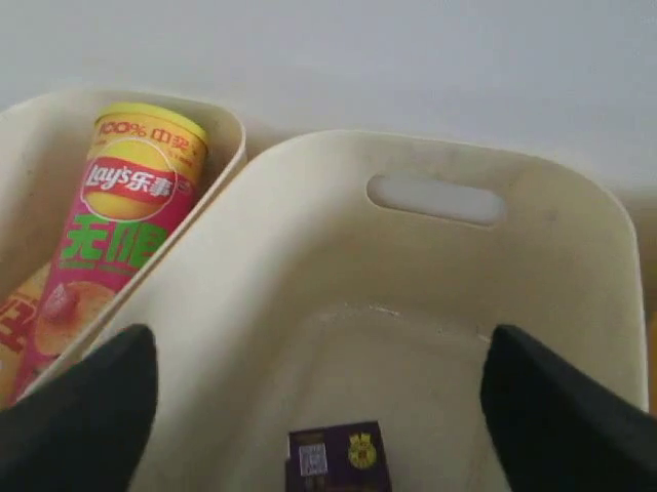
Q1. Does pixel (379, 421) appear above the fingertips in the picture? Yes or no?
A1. no

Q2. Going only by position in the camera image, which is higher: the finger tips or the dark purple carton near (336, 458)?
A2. the finger tips

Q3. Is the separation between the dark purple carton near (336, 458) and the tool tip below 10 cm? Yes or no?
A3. no

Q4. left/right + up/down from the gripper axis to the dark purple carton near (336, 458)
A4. 0.6 cm to the right / 12.2 cm down

